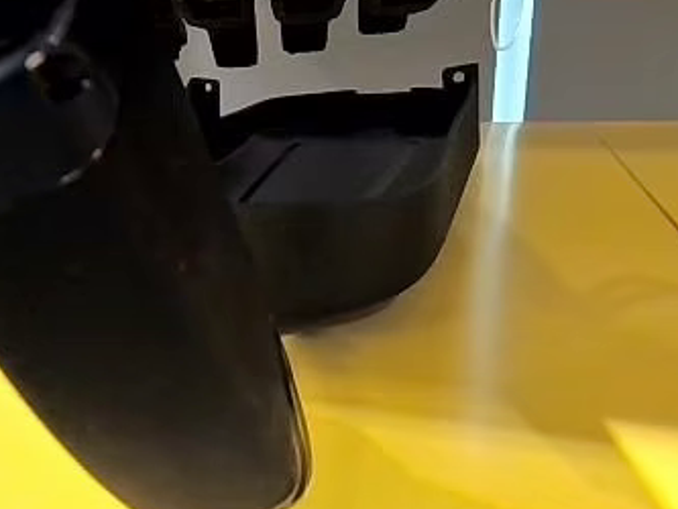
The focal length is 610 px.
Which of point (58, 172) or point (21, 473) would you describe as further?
point (21, 473)

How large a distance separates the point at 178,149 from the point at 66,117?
0.012m

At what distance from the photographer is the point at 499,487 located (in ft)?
0.429

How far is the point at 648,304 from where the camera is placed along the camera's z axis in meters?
0.203

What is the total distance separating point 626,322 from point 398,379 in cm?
7.4

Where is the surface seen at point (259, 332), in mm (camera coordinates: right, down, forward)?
(-10, 9, 71)

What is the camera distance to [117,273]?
0.054 metres

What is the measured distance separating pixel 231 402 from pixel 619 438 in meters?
0.107

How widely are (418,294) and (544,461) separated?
3.05 inches

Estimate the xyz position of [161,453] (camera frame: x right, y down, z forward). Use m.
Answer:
(-0.020, 0.022, 0.066)

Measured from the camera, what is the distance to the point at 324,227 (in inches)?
6.73

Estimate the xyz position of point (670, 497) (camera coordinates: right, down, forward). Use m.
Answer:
(0.062, 0.046, 0.130)

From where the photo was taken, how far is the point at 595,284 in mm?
215

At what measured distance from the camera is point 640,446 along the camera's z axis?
14.3 cm

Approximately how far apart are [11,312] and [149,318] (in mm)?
13

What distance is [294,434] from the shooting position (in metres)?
0.082

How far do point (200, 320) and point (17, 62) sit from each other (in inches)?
1.18

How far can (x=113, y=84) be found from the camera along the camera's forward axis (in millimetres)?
51

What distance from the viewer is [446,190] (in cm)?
20.0

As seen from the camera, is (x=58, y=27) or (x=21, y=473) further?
(x=21, y=473)
